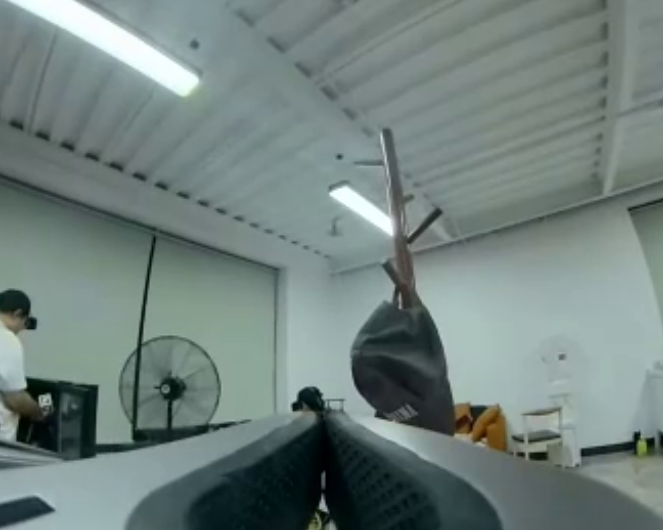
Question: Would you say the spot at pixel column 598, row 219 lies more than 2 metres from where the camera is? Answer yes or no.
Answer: Yes

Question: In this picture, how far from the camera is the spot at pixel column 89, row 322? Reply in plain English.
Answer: In camera coordinates, the spot at pixel column 89, row 322 has a depth of 3.01 metres.

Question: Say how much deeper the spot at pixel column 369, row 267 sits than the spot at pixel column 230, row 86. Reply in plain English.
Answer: How much farther the spot at pixel column 369, row 267 is than the spot at pixel column 230, row 86 from the camera: 3.55 metres.

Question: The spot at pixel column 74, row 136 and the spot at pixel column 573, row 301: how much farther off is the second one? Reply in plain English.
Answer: How much farther the spot at pixel column 573, row 301 is than the spot at pixel column 74, row 136 from the camera: 1.07 metres.

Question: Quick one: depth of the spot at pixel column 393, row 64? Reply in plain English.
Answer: Looking through the camera, the spot at pixel column 393, row 64 is about 2.19 metres away.

